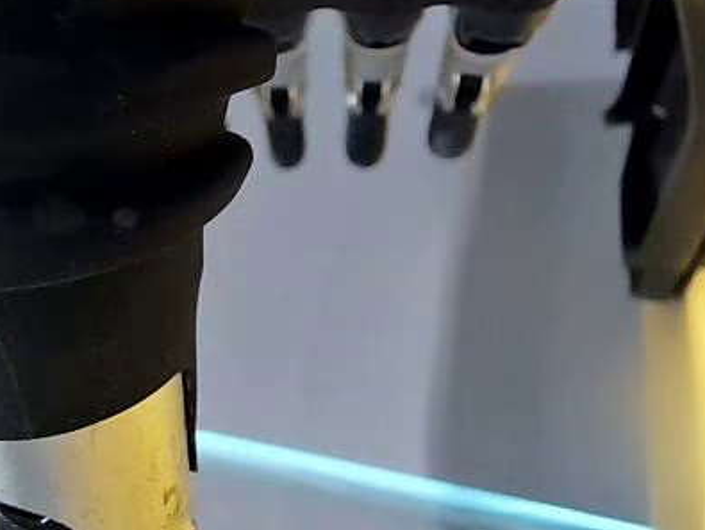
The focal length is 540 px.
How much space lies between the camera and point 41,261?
0.164 feet

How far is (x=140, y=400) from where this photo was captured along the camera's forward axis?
0.074 m

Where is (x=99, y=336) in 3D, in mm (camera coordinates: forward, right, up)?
(64, -31, -9)

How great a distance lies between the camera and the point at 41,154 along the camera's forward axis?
0.154 ft

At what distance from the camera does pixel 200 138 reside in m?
0.061

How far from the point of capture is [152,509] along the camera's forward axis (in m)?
0.087

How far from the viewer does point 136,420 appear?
0.075m

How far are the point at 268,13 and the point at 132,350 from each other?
0.055 metres

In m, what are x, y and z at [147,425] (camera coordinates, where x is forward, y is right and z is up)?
(0.077, -0.030, -0.023)

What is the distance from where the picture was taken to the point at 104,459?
0.250 feet

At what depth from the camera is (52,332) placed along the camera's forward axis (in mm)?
60

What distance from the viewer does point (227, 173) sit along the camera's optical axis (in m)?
0.065

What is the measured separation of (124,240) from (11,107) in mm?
16

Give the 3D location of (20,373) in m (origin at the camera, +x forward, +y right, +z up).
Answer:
(0.063, -0.040, -0.013)
